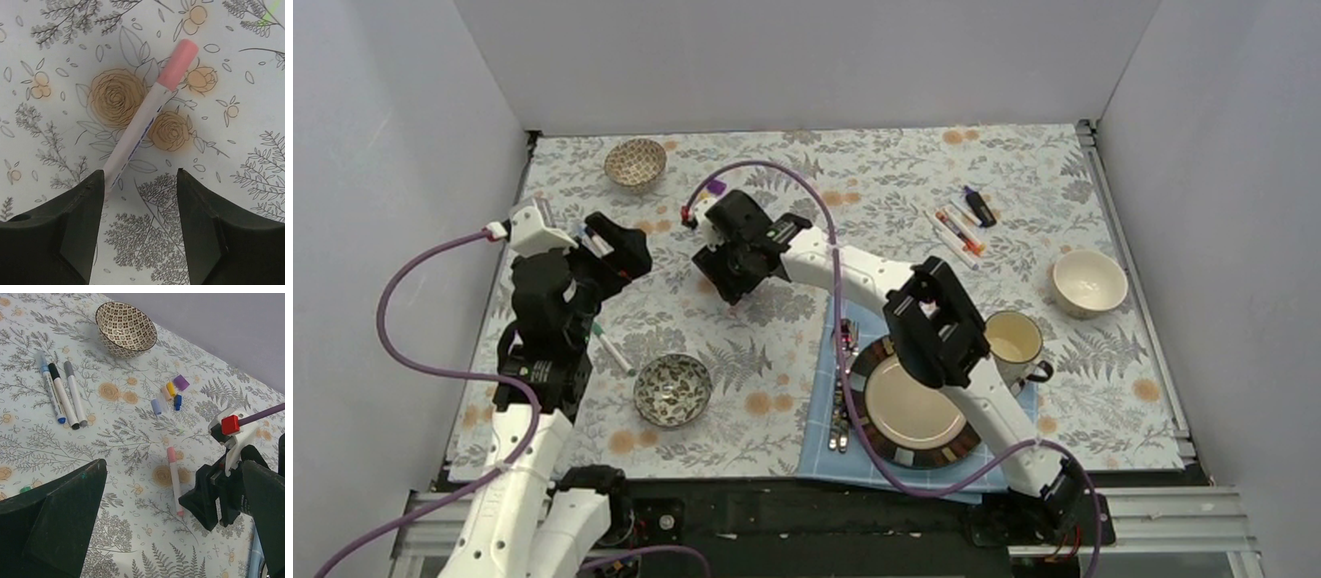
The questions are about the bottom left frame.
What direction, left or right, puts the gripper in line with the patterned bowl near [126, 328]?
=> left
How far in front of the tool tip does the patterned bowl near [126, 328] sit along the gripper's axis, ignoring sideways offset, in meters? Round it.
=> 0.39
